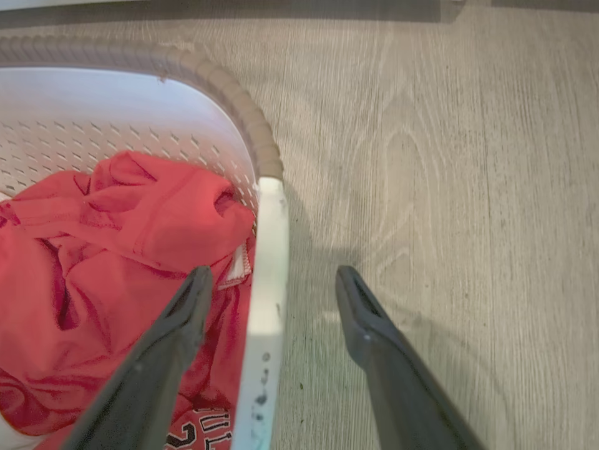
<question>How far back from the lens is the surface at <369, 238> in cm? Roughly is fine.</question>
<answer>29 cm</answer>
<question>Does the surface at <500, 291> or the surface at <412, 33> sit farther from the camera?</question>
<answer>the surface at <412, 33></answer>
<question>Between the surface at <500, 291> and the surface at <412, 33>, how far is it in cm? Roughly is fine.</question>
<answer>28 cm</answer>
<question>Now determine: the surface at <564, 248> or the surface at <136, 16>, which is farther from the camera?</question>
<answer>the surface at <136, 16></answer>
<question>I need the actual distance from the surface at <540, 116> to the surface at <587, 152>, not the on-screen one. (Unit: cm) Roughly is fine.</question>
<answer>5 cm</answer>
